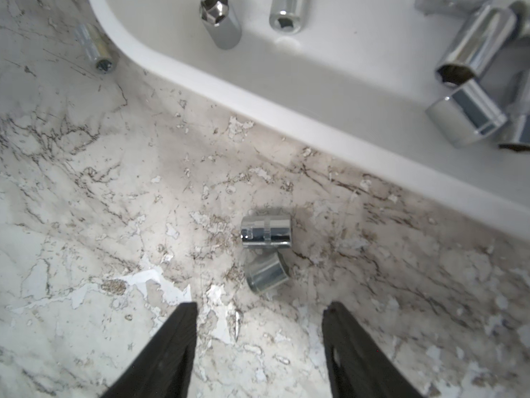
**Question:** Where is the chrome socket at (467, 115) relative to my fingertips, in my own frame?
(a) 87 millimeters right / 66 millimeters up / 37 millimeters forward
(b) 87 millimeters left / 66 millimeters down / 37 millimeters forward
(c) 87 millimeters right / 66 millimeters down / 37 millimeters forward
(d) 87 millimeters left / 66 millimeters up / 37 millimeters forward
**Answer:** a

**Question:** wrist view, fingers at the long chromed steel socket at (217, 14), up or down?
(a) up
(b) down
**Answer:** a

**Question:** From the wrist camera view, is the long chromed steel socket at (217, 14) on the gripper's left side?
(a) Yes
(b) No
**Answer:** a

**Question:** Please estimate how far the long chromed steel socket at (217, 14) lies ahead of the gripper tips along its pointing axis.
(a) 157 millimeters
(b) 17 millimeters
(c) 74 millimeters
(d) 35 millimeters
**Answer:** c

